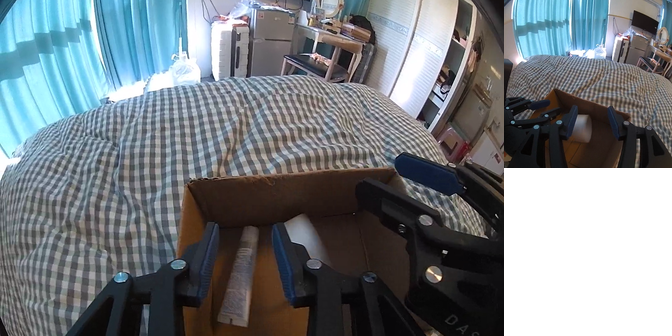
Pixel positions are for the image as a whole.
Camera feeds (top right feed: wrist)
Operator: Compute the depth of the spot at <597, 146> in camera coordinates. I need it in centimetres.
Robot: I'd estimate 18.2 centimetres.
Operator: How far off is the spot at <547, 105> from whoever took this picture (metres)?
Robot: Estimated at 0.170 metres.
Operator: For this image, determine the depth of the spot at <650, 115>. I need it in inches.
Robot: Looks like 9.0 inches.
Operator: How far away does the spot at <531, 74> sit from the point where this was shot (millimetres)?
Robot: 365 millimetres or so.
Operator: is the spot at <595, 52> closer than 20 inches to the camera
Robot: No
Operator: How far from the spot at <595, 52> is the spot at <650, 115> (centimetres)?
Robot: About 145.4 centimetres, straight-line.
